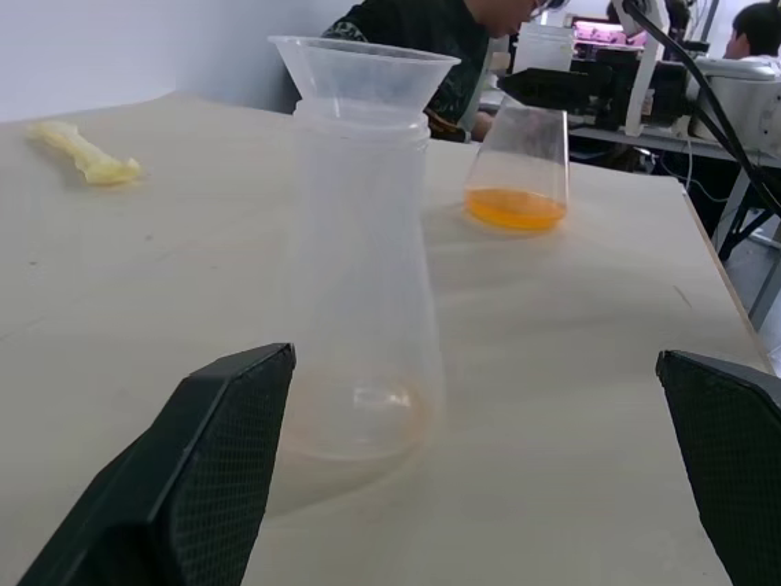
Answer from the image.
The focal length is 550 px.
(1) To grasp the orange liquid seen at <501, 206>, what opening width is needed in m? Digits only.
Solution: 0.031
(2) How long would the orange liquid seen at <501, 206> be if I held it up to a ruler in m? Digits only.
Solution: 0.083
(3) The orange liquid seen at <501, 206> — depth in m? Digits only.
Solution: 0.454
